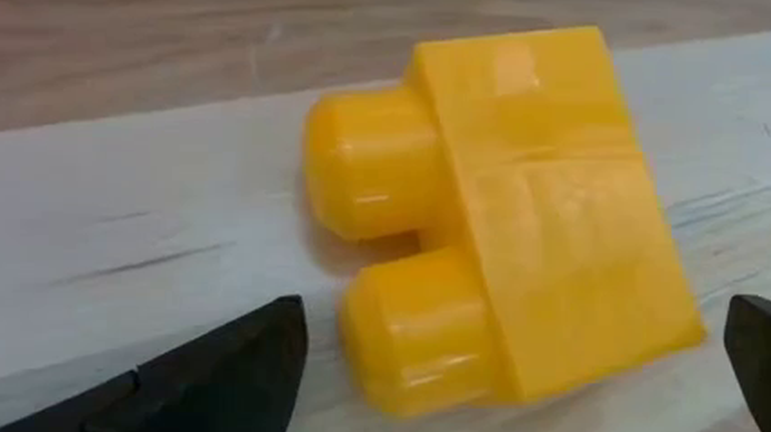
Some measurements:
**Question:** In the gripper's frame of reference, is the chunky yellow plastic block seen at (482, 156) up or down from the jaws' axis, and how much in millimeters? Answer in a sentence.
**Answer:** Offset is 31 millimeters up.

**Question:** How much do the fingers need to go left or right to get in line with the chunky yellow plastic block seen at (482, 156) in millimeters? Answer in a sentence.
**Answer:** That's 8 millimeters to the left.

